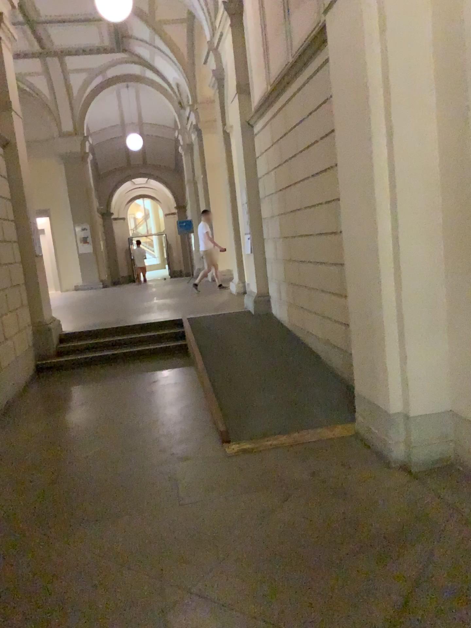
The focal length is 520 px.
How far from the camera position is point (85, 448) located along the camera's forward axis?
13.2 feet

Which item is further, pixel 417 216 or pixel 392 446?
pixel 392 446

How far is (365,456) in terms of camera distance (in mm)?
3402

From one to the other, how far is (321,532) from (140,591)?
2.97 ft

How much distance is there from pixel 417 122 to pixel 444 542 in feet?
7.12

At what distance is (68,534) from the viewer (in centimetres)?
281

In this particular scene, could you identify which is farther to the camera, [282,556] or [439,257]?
[439,257]

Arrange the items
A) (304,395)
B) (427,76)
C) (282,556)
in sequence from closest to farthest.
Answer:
1. (282,556)
2. (427,76)
3. (304,395)

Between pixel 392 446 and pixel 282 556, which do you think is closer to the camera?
pixel 282 556

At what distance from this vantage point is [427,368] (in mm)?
3125

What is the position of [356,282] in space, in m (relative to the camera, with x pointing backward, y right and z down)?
(-3.49, 0.80, -0.20)

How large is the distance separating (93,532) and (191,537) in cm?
56

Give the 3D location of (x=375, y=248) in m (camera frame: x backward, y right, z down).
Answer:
(-3.12, 0.83, -0.38)

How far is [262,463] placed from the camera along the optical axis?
136 inches

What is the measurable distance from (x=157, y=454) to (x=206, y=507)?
941 mm

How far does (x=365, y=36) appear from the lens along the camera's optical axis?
2932mm

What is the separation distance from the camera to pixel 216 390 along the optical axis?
187 inches

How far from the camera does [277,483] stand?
316cm

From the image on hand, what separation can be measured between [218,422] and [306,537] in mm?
1711

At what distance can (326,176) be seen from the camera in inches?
186

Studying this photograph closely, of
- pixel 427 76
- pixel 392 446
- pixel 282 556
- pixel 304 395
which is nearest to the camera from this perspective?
pixel 282 556

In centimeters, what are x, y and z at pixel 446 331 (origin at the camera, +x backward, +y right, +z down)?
(-306, 123, 11)

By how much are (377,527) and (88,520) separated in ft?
5.19
